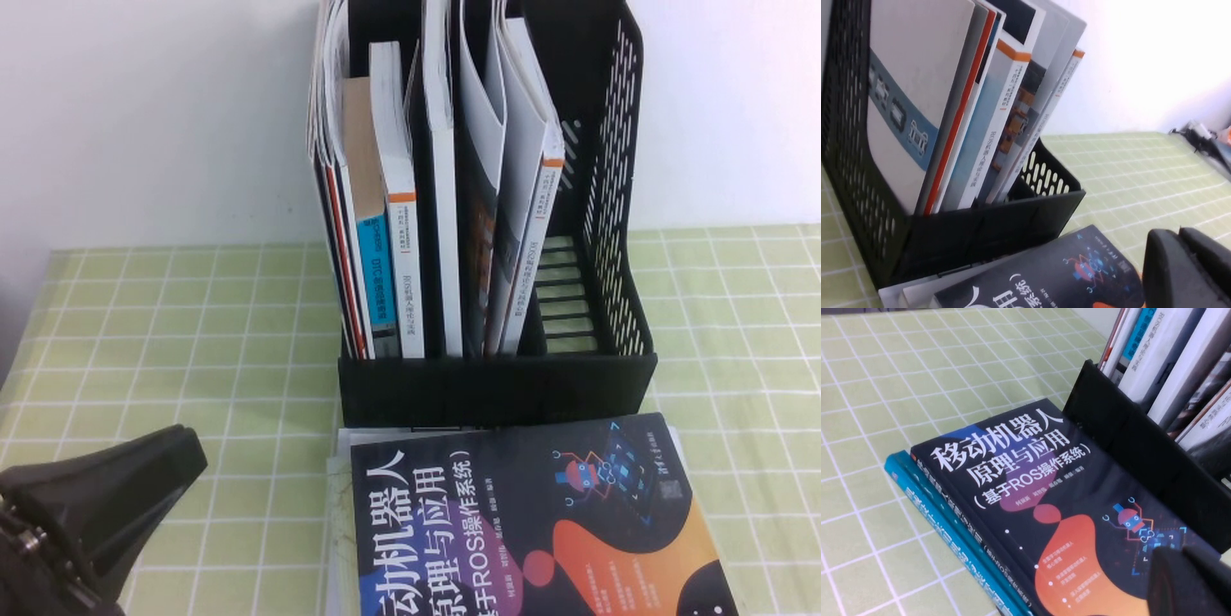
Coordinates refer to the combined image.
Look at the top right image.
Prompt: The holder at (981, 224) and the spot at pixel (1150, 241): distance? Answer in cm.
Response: Approximately 33.3 centimeters.

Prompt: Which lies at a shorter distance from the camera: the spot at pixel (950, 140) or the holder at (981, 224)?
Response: The spot at pixel (950, 140).

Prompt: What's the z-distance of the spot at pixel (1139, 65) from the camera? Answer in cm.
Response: Approximately 94.8 centimeters.

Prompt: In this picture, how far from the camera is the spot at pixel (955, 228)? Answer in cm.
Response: Approximately 40.3 centimeters.

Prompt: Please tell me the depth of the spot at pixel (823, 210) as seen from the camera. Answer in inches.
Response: Approximately 18.8 inches.

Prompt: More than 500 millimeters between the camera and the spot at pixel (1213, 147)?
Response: Yes.

